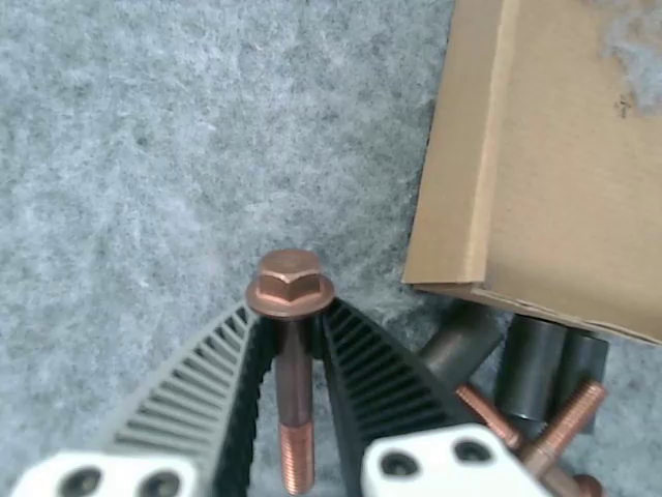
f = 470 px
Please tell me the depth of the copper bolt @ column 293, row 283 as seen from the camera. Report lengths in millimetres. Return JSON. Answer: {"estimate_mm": 116}
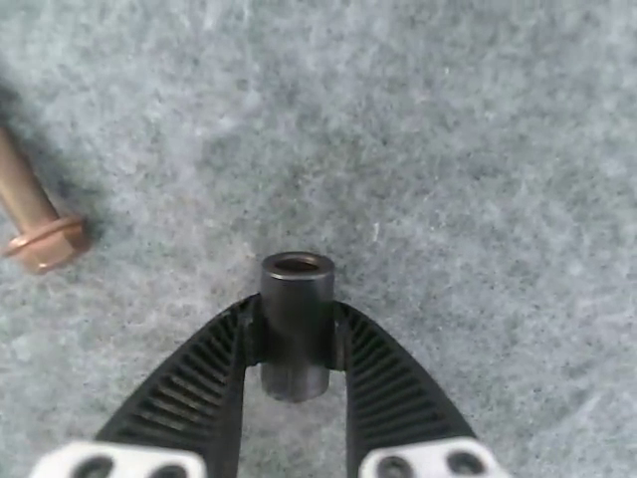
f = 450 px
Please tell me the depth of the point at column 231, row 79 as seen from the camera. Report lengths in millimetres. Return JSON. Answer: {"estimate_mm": 114}
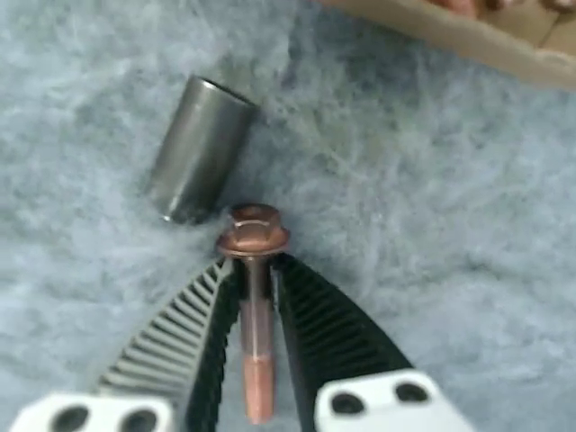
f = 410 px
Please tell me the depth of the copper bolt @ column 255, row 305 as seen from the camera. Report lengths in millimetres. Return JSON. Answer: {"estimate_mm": 115}
